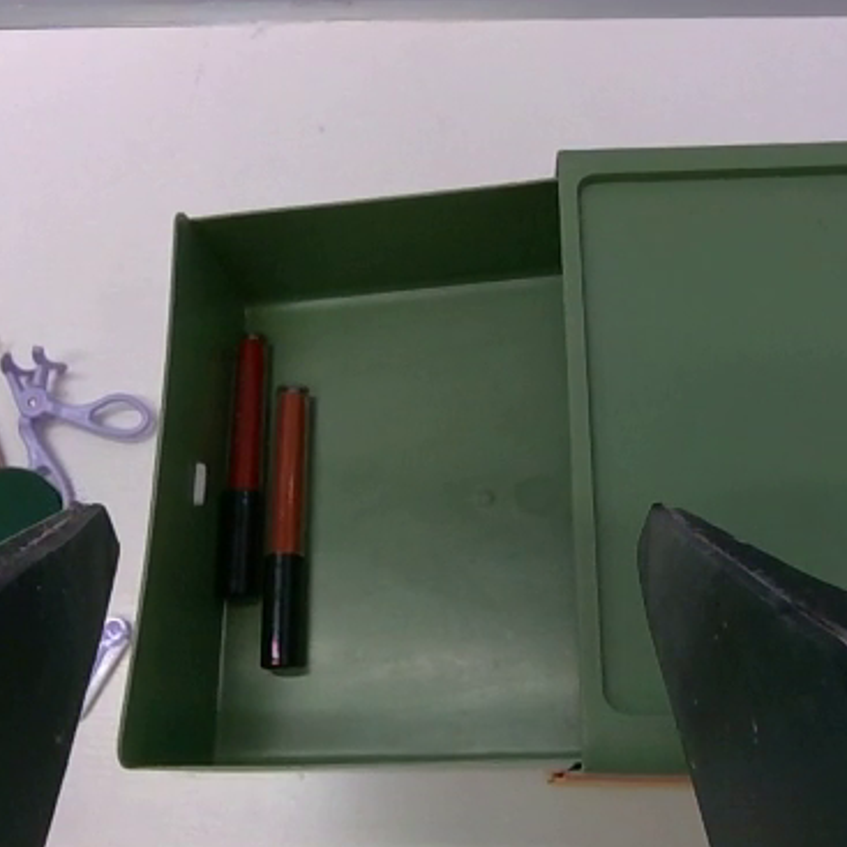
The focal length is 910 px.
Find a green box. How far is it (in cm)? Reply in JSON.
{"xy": [843, 351], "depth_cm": 25.5}
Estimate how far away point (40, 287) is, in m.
0.557
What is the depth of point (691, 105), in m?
0.555
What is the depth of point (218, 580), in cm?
31.6
